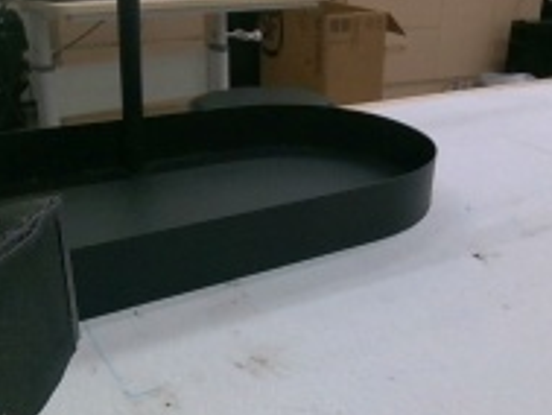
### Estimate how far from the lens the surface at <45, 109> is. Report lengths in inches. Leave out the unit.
70.2

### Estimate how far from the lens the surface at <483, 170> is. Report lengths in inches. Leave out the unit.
15.8

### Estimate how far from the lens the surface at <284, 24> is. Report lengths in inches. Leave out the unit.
96.2

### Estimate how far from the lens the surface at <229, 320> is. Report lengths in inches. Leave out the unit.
9.6

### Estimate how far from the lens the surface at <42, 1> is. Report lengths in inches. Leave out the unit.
54.7

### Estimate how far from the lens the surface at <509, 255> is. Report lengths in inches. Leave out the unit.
11.5

